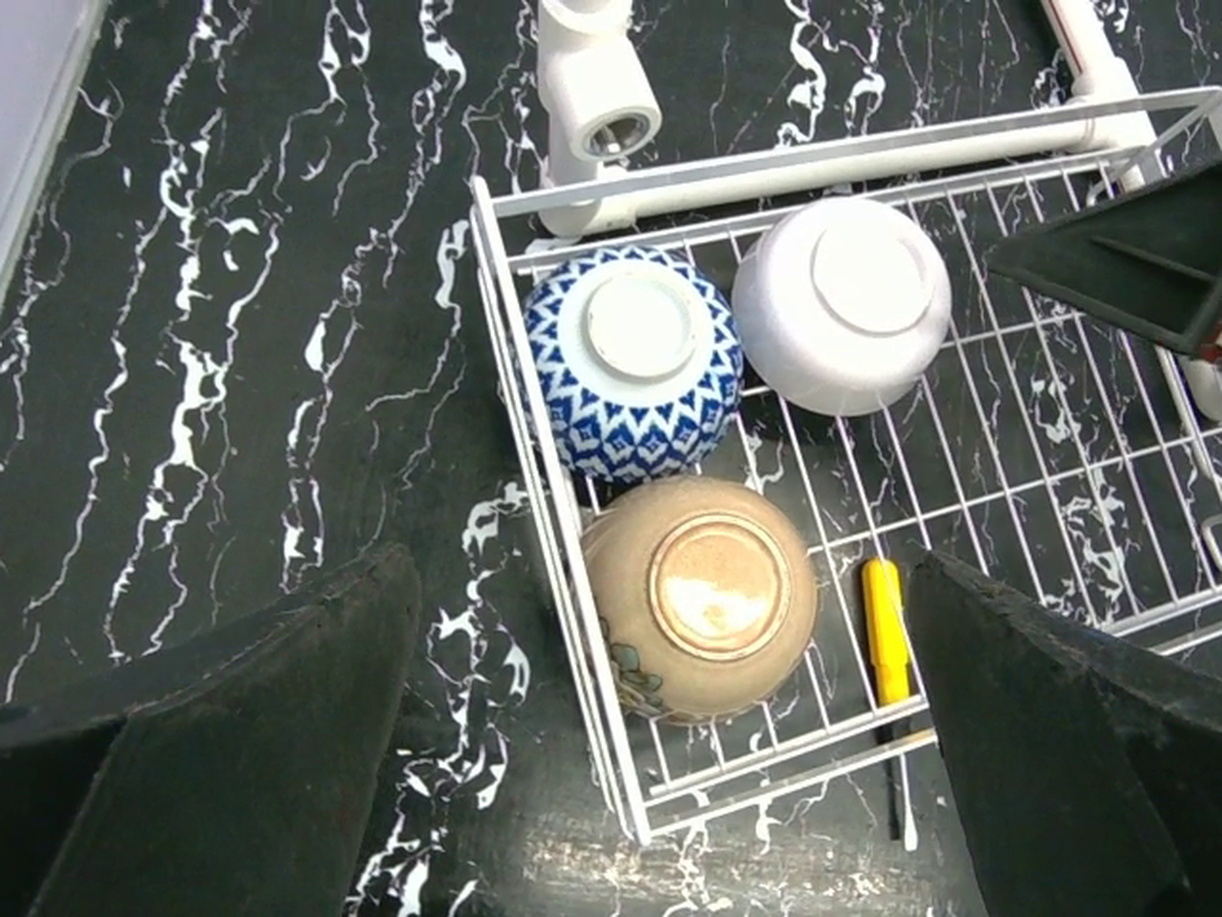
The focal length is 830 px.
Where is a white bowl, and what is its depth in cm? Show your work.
Pixel: (842, 291)
Edge pixels: (774, 388), (913, 221)
Span in pixels = sqrt((913 - 774)^2 + (388 - 221)^2) = 217 px
Real span ≈ 10.3 cm
Distance = focal length * real span / span in pixels = 830 * 10.3 / 217 = 39.4 cm
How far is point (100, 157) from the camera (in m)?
0.42
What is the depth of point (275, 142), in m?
0.44
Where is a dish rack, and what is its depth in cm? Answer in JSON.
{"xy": [1041, 469], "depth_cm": 48.7}
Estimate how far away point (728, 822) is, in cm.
41.3
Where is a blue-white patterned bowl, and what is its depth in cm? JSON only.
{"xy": [631, 319], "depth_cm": 35.0}
